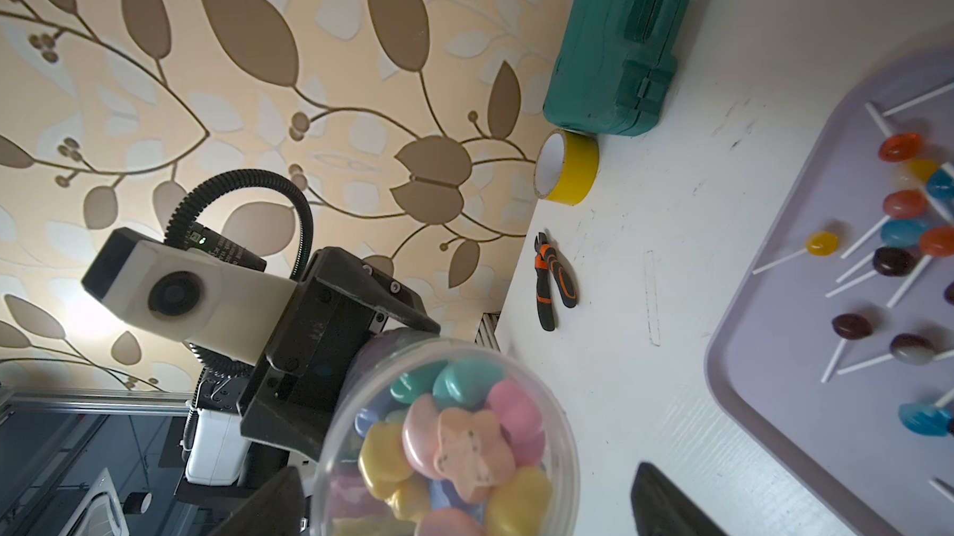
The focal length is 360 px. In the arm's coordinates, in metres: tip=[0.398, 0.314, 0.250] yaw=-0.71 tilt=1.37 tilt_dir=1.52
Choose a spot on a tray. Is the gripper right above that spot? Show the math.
Tray: at (832, 432)
Where the gripper would land: (561, 487)
Error right in the image ≈ -0.041 m, after correcting for the viewing angle (in raw pixels, the point is right of the landing spot)
Error up in the image ≈ 0.022 m
Image right, in the arm's axes = (cos(yaw), sin(yaw)) = (cos(-0.71), sin(-0.71)) = (0.758, -0.652)
Image up, in the arm's axes = (-sin(yaw), cos(yaw)) = (0.652, 0.758)
Move = error right * image right + error up * image up = -0.041 * (0.758, -0.652) + 0.022 * (0.652, 0.758) = (-0.017, 0.043) m
Goal = tip + move = (0.398, 0.314) + (-0.017, 0.043) = (0.381, 0.357) m
Length of the move = sqrt((-0.017)^2 + 0.043^2) = 0.046 m
Lined up (within 0.02 m)? 0.046 >= 0.02, so no
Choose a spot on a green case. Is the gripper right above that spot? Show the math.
Green case: at (614, 70)
Where the gripper would land: (561, 487)
Error right in the image ≈ -0.082 m, after correcting for the viewing angle (in raw pixels, the point is right of the landing spot)
Error up in the image ≈ 0.339 m
Image right, in the arm's axes = (cos(yaw), sin(yaw)) = (cos(-0.71), sin(-0.71)) = (0.758, -0.652)
Image up, in the arm's axes = (-sin(yaw), cos(yaw)) = (0.652, 0.758)
Move = error right * image right + error up * image up = -0.082 * (0.758, -0.652) + 0.339 * (0.652, 0.758) = (0.159, 0.310) m
Goal = tip + move = (0.398, 0.314) + (0.159, 0.310) = (0.557, 0.624) m
Length of the move = sqrt(0.159^2 + 0.310^2) = 0.348 m
Lined up (within 0.02 m)? 0.348 >= 0.02, so no
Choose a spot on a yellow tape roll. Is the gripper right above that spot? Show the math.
Yellow tape roll: at (568, 156)
Where the gripper would land: (561, 487)
Error right in the image ≈ -0.186 m
Error up in the image ≈ 0.331 m
Image right, in the arm's axes = (cos(yaw), sin(yaw)) = (cos(-0.71), sin(-0.71)) = (0.758, -0.652)
Image up, in the arm's axes = (-sin(yaw), cos(yaw)) = (0.652, 0.758)
Move = error right * image right + error up * image up = -0.186 * (0.758, -0.652) + 0.331 * (0.652, 0.758) = (0.075, 0.372) m
Goal = tip + move = (0.398, 0.314) + (0.075, 0.372) = (0.473, 0.686) m
Length of the move = sqrt(0.075^2 + 0.372^2) = 0.379 m
Lined up (within 0.02 m)? 0.379 >= 0.02, so no
